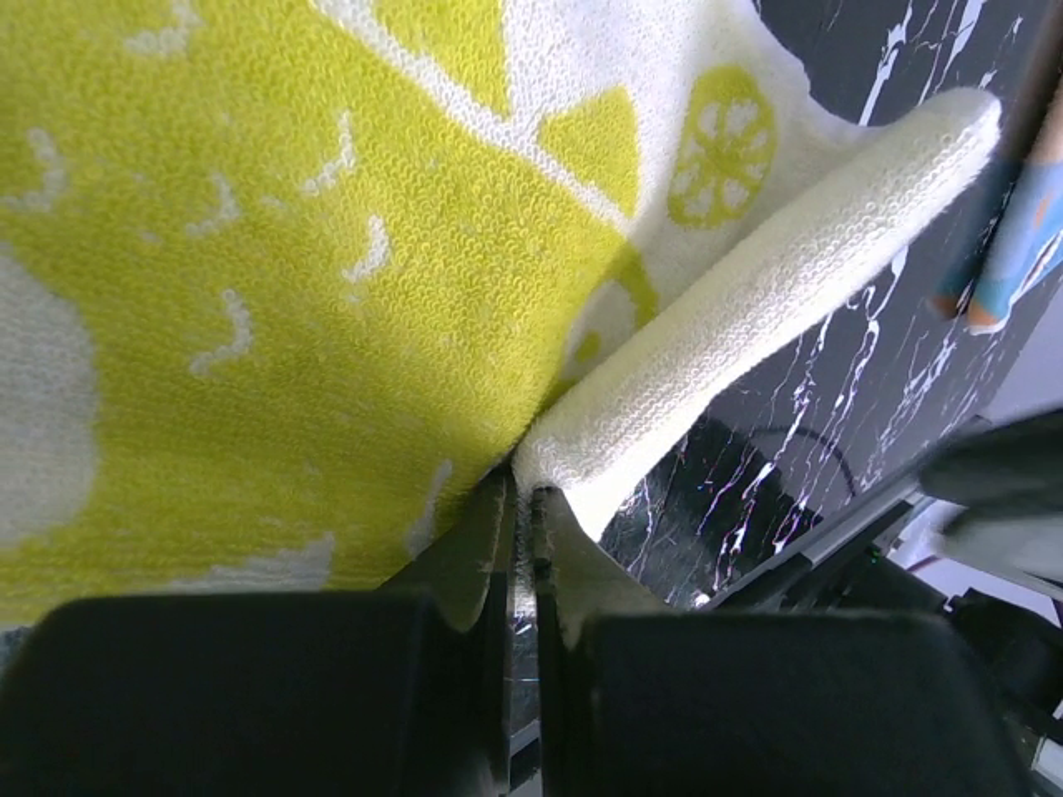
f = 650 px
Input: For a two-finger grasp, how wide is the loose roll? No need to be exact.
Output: 1 inch
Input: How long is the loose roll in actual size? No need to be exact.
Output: 4 inches
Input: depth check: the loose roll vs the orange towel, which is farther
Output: The orange towel
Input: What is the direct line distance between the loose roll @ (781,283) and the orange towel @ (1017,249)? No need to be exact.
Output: 11 inches
